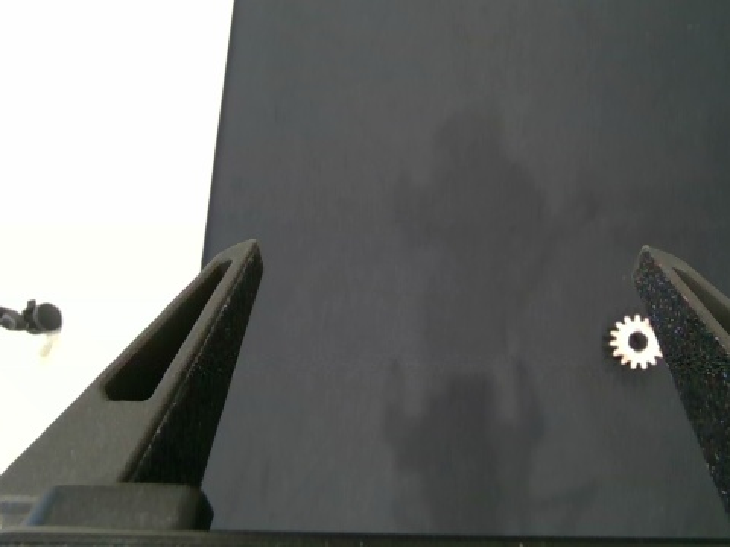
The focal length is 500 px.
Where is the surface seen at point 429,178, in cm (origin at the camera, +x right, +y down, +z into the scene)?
(6.0, -8.8, 45.1)

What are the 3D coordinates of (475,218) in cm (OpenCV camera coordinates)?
(9.9, -5.0, 43.6)

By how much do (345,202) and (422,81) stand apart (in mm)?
139

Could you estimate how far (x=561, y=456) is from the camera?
1.266 ft

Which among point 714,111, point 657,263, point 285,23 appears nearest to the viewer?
point 657,263

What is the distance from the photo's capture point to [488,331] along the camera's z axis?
1.367ft

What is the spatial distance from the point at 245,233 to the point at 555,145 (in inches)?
11.79

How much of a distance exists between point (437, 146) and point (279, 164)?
0.154 metres

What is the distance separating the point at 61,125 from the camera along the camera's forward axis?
1.825ft

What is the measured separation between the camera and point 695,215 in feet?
1.291

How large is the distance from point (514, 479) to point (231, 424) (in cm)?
25.0

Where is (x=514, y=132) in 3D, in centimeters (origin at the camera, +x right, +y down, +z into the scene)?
(13.8, -12.9, 44.1)

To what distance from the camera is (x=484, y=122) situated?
44.9 centimetres

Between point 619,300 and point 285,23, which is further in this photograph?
point 285,23

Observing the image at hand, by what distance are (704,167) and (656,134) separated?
1.96 inches

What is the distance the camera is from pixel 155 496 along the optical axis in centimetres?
6.3

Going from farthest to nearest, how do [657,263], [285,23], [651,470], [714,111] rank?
[285,23] → [714,111] → [651,470] → [657,263]

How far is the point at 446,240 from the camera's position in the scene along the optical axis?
1.438ft

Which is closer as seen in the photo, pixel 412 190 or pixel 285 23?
pixel 412 190

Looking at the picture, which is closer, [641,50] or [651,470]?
[651,470]

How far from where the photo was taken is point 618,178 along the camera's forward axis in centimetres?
41.3

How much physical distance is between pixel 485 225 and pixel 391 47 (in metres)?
0.204

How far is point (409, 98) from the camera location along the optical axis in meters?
0.470
